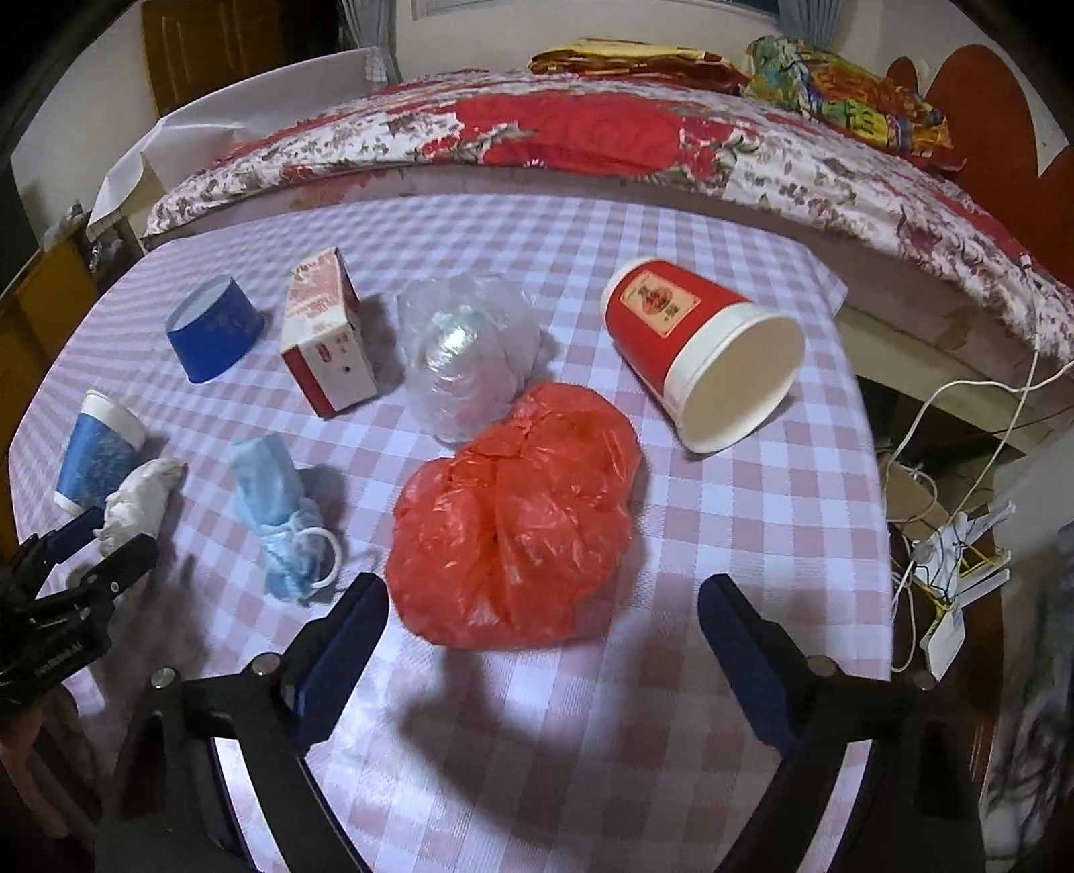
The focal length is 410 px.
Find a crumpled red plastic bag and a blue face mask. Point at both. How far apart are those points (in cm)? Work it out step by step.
Crumpled red plastic bag: pixel (517, 517), depth ≈ 11.5 cm
Blue face mask: pixel (282, 517), depth ≈ 14.0 cm
Gap in the image plane ≈ 9.7 cm
Depth gap = 14.0 − 11.5 = 2.5 cm
Straight-line distance = √(gap in the image plane² + depth gap²) = √(9.7² + 2.5²) = 10.0 cm
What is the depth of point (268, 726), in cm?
4.7
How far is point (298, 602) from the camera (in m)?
0.148
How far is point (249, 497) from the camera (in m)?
0.135
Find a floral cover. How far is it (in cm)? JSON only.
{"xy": [604, 141], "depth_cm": 30.9}
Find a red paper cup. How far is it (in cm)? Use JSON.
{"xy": [705, 356], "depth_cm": 13.3}
